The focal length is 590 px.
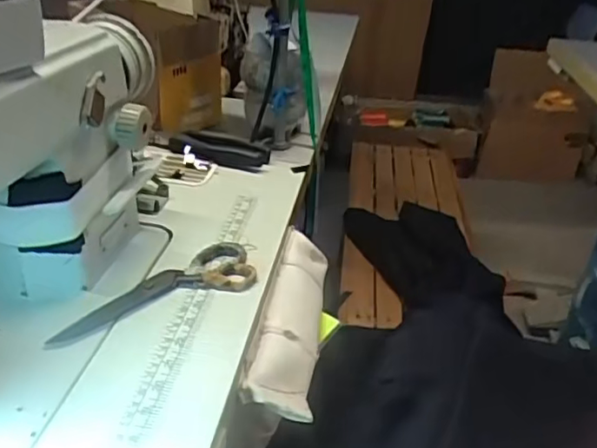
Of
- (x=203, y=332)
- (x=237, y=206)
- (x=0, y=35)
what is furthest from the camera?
(x=237, y=206)

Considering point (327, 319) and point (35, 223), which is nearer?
point (35, 223)

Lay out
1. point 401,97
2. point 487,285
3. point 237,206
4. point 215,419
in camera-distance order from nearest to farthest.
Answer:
point 215,419 → point 237,206 → point 487,285 → point 401,97

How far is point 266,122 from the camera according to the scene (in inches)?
33.65

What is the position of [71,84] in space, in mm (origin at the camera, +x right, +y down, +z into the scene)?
(-177, -109, 457)

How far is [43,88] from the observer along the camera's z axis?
16.46 inches

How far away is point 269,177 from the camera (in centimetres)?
76.7

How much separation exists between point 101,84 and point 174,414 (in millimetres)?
272

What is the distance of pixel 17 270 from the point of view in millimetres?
499

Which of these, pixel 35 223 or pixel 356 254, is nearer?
pixel 35 223

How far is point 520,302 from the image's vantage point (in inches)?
70.99

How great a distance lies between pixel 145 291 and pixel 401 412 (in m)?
0.28

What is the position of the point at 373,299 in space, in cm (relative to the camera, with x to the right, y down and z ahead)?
(13.6, 13.9, 107.5)

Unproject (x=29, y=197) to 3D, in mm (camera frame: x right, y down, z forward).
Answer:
(-210, -21, 457)

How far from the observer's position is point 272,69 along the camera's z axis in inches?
33.21

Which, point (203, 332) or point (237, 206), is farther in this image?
point (237, 206)

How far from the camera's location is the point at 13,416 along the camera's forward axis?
40.7 centimetres

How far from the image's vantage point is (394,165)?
1.63m

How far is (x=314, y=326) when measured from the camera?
564mm

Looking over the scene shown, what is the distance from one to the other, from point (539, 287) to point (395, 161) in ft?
2.08

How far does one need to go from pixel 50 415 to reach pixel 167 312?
13.1cm

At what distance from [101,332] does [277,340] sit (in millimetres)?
150

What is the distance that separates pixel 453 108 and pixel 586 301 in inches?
68.79
